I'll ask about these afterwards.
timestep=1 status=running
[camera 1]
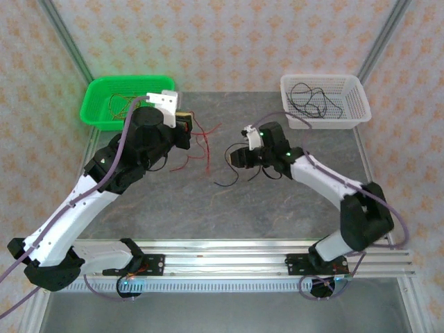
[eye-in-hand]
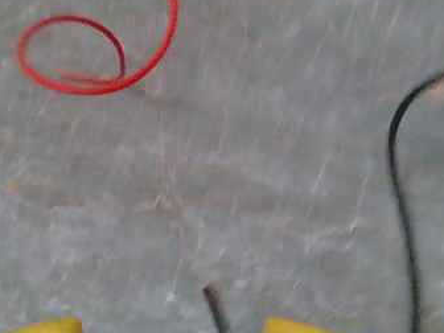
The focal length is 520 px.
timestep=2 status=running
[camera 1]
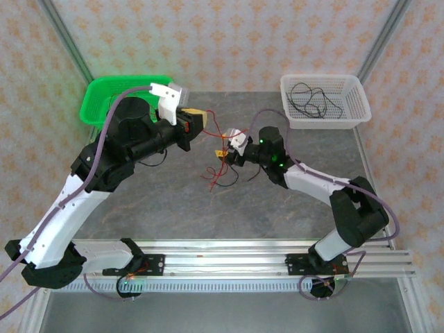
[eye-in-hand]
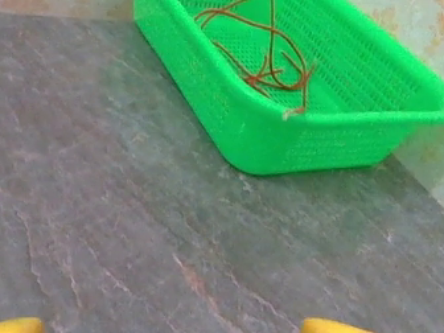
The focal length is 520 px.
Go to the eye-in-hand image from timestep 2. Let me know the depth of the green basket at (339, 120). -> 0.412 m.
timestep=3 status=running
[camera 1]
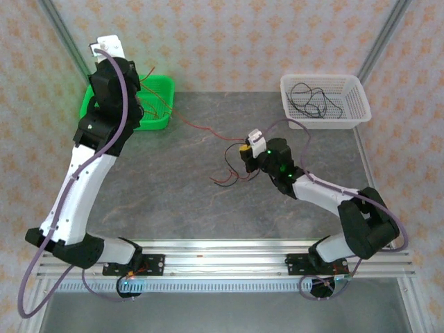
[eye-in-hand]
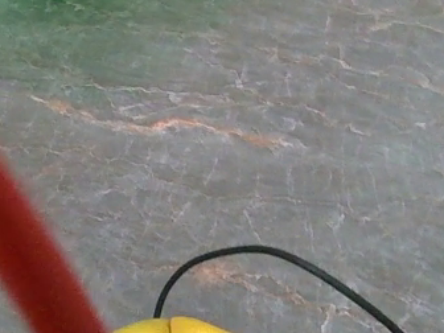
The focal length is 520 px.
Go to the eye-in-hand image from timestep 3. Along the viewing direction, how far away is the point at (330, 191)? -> 0.310 m.
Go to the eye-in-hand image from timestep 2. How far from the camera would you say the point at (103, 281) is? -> 0.342 m.
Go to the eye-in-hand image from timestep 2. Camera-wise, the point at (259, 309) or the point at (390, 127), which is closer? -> The point at (259, 309).
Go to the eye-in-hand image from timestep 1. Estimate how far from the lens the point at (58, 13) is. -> 0.371 m.
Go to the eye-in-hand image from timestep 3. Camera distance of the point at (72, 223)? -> 0.288 m.
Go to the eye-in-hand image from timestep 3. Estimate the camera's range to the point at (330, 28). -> 0.417 m.
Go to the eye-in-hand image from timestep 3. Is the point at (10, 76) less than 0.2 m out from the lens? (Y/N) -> N.
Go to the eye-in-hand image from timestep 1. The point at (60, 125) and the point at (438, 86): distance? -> 0.227 m.
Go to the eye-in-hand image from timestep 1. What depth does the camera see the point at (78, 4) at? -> 0.364 m.
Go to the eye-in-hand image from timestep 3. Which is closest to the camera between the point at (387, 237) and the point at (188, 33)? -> The point at (387, 237).
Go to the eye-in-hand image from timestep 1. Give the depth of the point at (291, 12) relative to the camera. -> 0.284 m.
